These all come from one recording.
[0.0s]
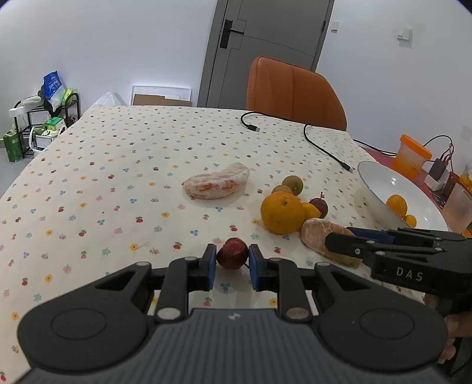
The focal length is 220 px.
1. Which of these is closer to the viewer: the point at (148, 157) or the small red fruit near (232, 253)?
the small red fruit near (232, 253)
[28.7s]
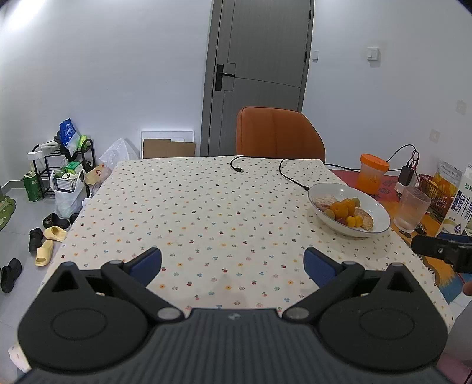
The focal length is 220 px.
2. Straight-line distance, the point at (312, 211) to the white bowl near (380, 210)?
about 18.1 cm
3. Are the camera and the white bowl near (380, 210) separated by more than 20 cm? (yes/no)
yes
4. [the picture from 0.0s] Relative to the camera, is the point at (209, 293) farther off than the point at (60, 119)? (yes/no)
no
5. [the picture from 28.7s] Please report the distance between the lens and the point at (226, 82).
about 164.2 cm
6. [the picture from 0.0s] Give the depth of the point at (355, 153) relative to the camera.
about 48.1 cm
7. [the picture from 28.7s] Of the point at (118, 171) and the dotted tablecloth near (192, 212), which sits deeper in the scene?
the point at (118, 171)
